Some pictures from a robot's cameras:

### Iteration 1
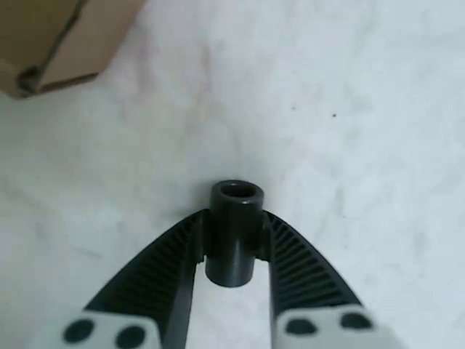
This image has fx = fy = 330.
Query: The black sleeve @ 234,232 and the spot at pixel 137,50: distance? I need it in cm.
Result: 7.0 centimetres
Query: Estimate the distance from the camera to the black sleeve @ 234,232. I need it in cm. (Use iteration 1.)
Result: 11.7 centimetres

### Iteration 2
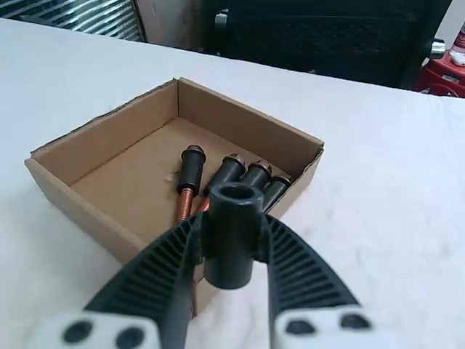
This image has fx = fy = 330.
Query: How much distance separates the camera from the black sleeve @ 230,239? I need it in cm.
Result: 11.8 centimetres

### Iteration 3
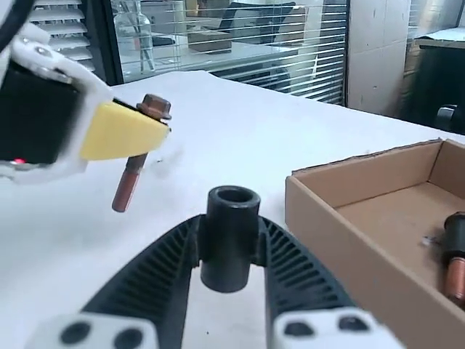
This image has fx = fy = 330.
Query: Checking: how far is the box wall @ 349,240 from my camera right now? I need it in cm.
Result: 17.9 centimetres
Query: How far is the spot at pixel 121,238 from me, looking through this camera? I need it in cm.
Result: 22.8 centimetres

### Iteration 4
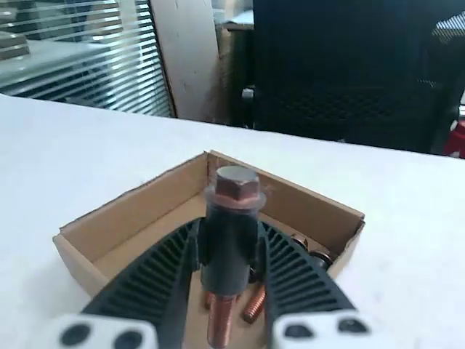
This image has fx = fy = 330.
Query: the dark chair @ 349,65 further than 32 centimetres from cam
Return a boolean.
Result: True
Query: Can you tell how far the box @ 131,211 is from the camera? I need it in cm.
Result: 25.8 centimetres
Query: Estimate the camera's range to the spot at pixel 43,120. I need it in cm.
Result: 48.9 centimetres
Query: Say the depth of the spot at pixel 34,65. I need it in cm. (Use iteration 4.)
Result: 83.5 centimetres
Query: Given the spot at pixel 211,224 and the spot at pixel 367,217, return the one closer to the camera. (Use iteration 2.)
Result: The spot at pixel 211,224
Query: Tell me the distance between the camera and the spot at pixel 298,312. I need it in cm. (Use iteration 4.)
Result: 8.2 centimetres
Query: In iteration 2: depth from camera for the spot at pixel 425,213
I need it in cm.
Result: 26.2 centimetres
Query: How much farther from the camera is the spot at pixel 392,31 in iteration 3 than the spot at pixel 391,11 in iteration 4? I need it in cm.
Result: 60.9 centimetres
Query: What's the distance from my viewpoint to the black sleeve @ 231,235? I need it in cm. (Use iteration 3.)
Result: 11.4 centimetres
